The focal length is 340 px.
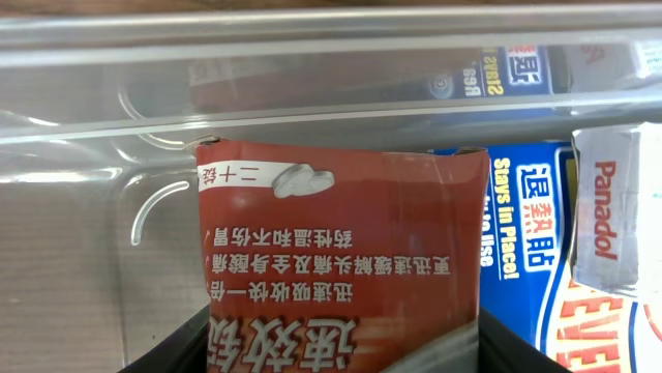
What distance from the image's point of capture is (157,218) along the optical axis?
128mm

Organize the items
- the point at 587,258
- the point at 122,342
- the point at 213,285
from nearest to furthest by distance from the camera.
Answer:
the point at 213,285 < the point at 587,258 < the point at 122,342

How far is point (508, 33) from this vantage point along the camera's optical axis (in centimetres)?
14.6

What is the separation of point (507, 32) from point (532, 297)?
11.1 centimetres

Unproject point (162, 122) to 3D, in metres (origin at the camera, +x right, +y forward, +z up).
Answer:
(-0.065, 0.128, 0.025)

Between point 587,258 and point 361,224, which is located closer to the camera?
point 361,224

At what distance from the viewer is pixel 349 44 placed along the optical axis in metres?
0.137

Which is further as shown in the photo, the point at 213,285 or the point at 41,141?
the point at 41,141

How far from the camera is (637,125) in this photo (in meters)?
0.091

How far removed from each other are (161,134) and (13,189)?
56 millimetres

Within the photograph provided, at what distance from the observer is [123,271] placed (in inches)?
5.01

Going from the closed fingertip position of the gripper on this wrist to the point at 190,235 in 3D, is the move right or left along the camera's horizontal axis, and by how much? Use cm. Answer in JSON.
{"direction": "left", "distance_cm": 5.4}

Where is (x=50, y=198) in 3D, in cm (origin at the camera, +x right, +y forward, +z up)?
(-10.5, 12.4, -0.4)

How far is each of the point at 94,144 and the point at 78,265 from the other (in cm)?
4.6

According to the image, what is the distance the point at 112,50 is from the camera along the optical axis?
0.125 metres

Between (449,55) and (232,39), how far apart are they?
0.090 meters

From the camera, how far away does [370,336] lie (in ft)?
0.212

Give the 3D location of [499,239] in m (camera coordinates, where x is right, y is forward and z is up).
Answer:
(0.057, 0.116, -0.018)

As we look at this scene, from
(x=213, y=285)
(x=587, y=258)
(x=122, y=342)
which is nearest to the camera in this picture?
(x=213, y=285)

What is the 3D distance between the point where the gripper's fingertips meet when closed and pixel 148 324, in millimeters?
80

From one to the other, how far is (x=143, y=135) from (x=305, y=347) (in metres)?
0.105

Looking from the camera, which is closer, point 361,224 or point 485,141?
point 361,224

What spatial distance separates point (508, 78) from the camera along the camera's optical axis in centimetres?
14.6

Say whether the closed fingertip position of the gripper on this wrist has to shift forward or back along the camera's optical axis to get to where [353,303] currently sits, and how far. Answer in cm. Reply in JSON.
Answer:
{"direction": "back", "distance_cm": 3.0}

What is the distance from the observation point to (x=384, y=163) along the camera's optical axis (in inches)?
2.91

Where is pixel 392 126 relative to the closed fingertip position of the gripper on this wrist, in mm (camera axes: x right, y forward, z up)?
(25, 41, 58)

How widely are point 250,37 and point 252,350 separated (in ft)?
0.375
